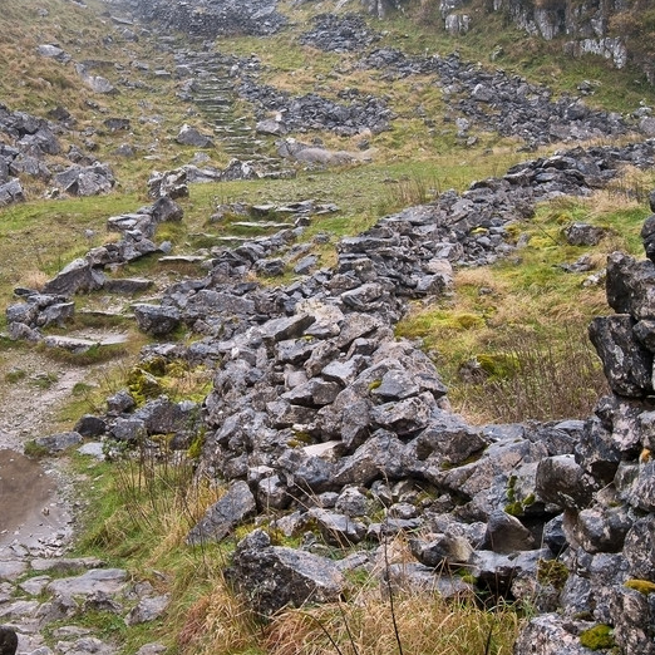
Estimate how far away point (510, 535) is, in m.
4.945
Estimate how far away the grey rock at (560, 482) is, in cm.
444.1
